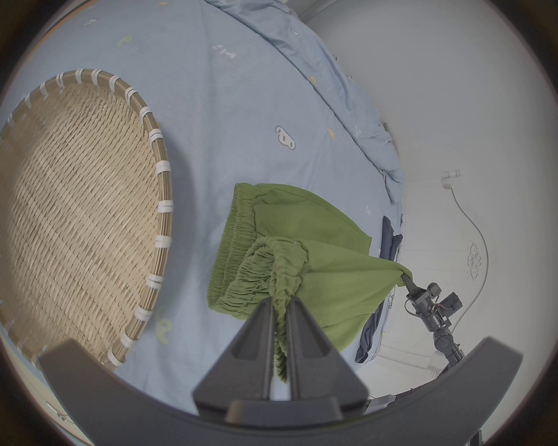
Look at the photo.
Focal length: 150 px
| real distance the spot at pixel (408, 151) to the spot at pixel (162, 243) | 2034 mm |
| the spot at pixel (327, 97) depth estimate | 375 mm |
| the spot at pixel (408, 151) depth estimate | 1210 mm |
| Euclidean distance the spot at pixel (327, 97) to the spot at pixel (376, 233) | 546 mm |
